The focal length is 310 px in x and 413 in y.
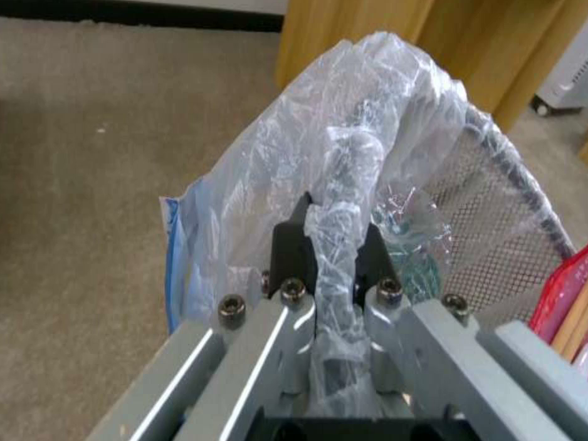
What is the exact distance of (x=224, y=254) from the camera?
0.13 m

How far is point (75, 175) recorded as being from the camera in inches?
20.91

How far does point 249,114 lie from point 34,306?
0.53m

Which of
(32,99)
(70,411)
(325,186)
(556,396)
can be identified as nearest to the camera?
(556,396)

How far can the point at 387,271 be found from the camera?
0.10 meters

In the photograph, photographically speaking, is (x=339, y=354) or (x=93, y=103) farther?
(x=93, y=103)

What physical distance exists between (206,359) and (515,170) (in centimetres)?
19.6

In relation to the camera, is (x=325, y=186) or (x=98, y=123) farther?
(x=98, y=123)

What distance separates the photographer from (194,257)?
14.5 centimetres

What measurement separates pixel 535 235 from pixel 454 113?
92mm

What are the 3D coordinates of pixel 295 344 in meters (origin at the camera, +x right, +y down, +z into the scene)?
(0.001, 0.026, 0.087)

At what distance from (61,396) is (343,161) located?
0.42 m

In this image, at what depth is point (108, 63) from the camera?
73.2 centimetres

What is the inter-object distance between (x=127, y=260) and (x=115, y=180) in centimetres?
14.1

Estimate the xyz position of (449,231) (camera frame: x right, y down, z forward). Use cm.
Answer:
(10.5, 0.5, 20.6)

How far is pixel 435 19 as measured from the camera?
3.334 feet

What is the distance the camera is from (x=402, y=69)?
134 millimetres

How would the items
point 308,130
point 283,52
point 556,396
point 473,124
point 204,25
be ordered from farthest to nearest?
point 204,25 → point 283,52 → point 473,124 → point 308,130 → point 556,396

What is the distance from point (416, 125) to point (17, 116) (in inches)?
28.37

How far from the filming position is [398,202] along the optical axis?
0.18 meters

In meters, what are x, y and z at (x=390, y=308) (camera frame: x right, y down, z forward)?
(0.029, 0.020, 0.092)

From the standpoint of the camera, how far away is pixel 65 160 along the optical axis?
21.31 inches

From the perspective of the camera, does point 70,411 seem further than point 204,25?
No
